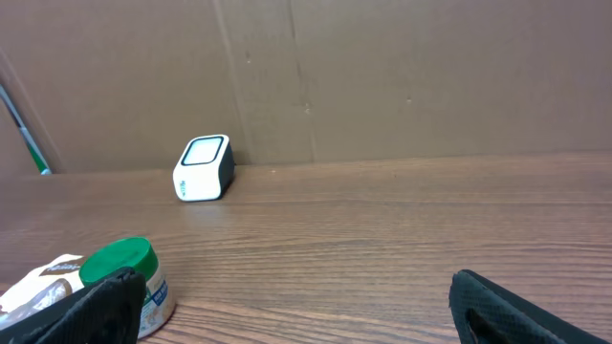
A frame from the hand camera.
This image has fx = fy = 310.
From the end effector fingertips to the jar it is 28.3 cm.
